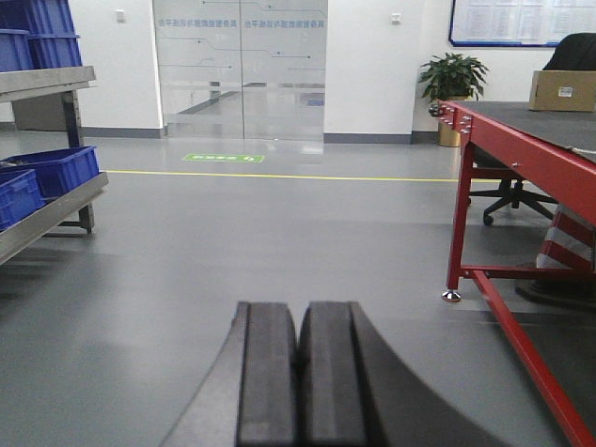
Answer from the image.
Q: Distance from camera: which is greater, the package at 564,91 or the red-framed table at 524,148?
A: package
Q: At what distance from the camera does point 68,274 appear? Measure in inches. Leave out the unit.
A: 84.9
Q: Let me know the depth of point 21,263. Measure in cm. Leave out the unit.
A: 226.1
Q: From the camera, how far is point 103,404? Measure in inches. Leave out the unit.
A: 49.1
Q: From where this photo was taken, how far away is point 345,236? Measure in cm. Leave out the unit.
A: 242.9
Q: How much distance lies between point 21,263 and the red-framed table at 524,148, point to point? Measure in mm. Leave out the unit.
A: 2224
